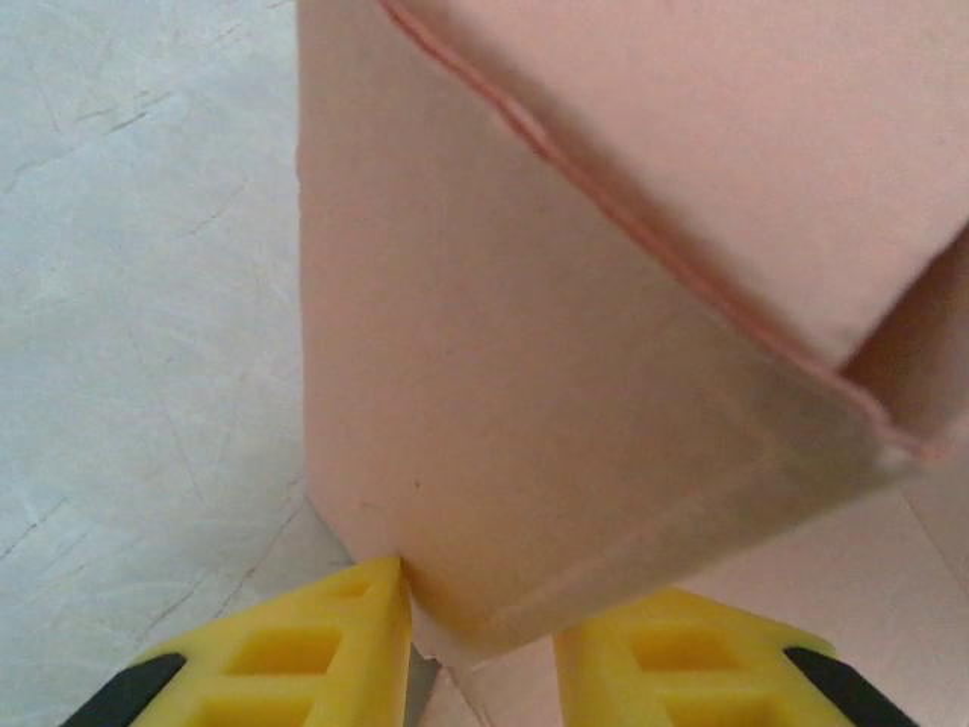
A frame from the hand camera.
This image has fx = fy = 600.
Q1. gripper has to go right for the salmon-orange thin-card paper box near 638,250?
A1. yes

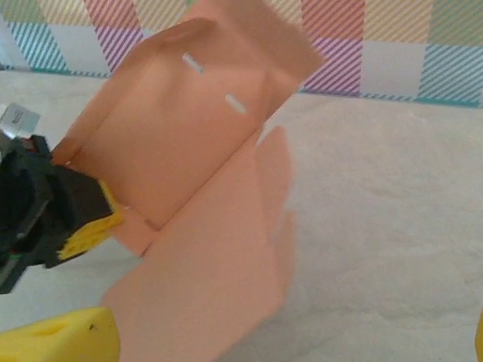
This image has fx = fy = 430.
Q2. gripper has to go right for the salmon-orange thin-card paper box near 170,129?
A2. no

